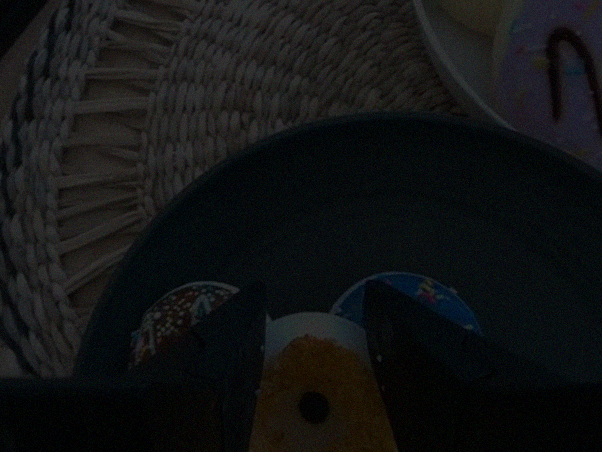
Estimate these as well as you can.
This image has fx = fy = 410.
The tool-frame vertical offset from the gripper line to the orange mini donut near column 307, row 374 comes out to 0.011 meters down.
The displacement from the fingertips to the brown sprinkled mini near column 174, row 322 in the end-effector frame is 0.043 meters to the left, 0.014 meters down and 0.012 meters forward.
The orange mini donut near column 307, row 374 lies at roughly 0.099 meters from the camera.
